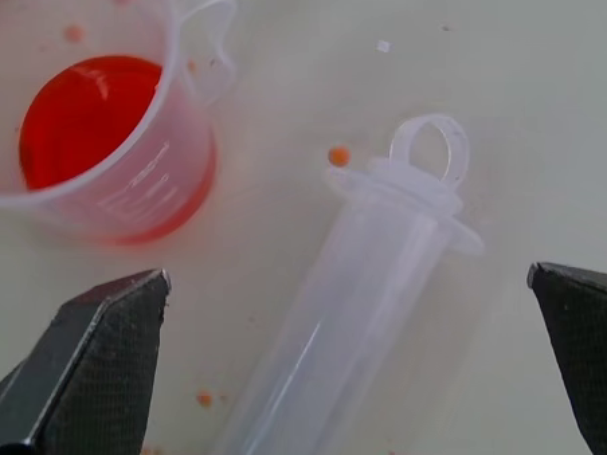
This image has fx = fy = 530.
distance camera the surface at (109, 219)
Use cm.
roughly 17.7cm

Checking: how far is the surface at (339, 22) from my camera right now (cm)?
roughly 22.1cm

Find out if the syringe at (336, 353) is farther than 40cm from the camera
no

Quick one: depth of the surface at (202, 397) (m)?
roughly 0.184m

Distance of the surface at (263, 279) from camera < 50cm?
yes

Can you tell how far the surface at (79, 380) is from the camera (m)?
roughly 0.063m

